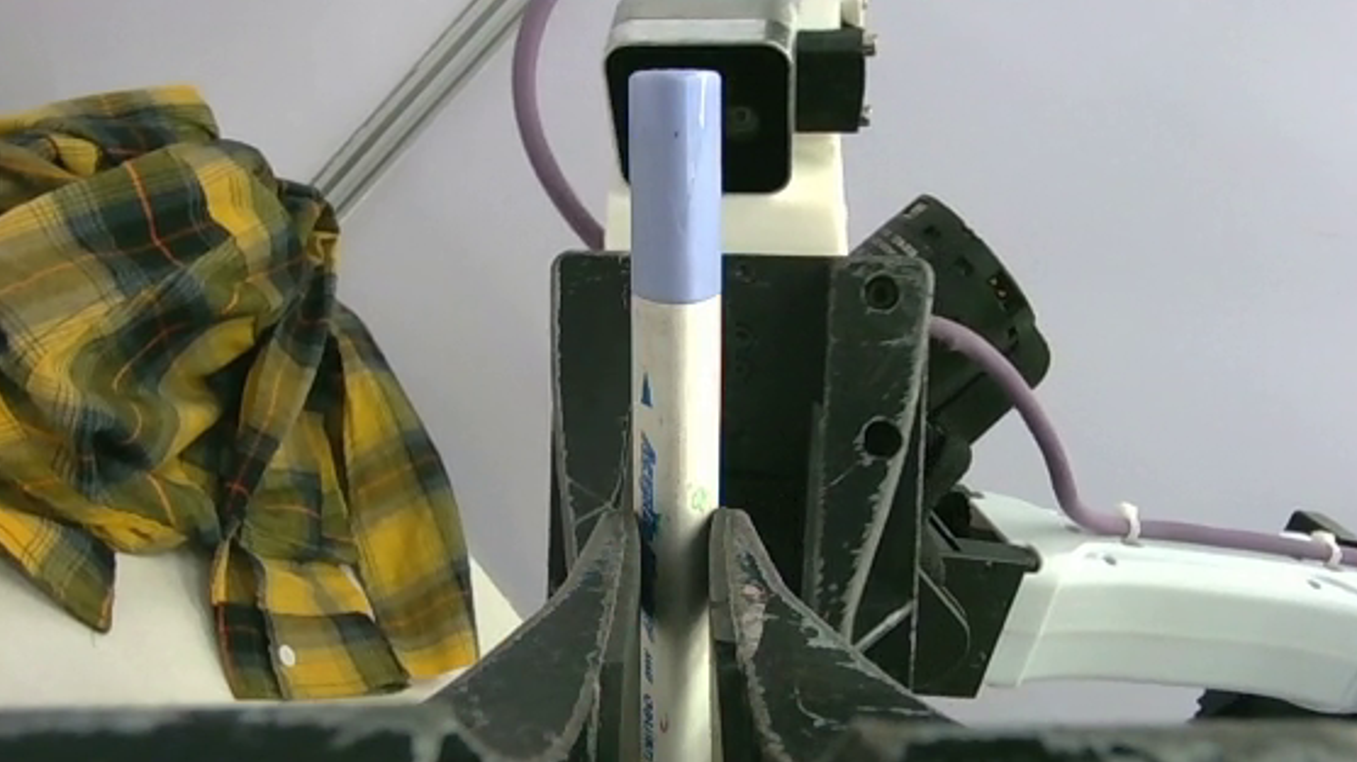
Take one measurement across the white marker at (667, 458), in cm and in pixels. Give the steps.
Actual size ≈ 1.2 cm
Edges: (632, 458), (717, 458)
Size in the image = 717 - 632 = 85 px
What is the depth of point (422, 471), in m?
0.660
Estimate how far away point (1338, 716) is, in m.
0.385
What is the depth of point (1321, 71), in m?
0.706
